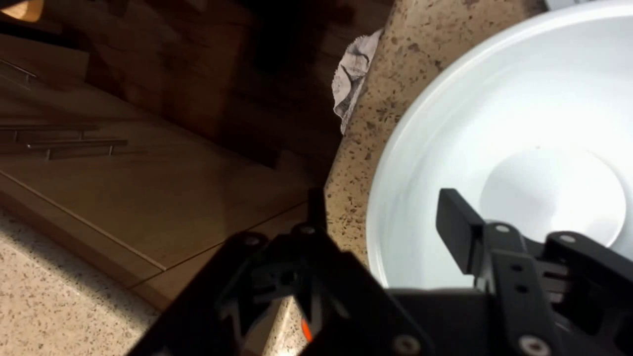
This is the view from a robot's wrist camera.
**Question:** Determine whether pixel [173, 51] is positioned farther from the camera than pixel [519, 325].
**Answer:** Yes.

**Question:** How far is pixel [198, 67] from where the picture was taken? Measure in centimeters. Use a full sentence.
**Answer:** The depth of pixel [198, 67] is 125.9 cm.

**Question:** Tell me the distance between the camera and pixel [134, 178]. Measure in centimeters. Use a full sentence.
**Answer:** Pixel [134, 178] appears at a camera distance of 69.3 cm.

**Question:** How far does pixel [271, 265] lie from the point of view of this shot? Measure in centimeters. Use a full sentence.
**Answer:** Along the camera's viewing axis, pixel [271, 265] is 11.5 cm out.

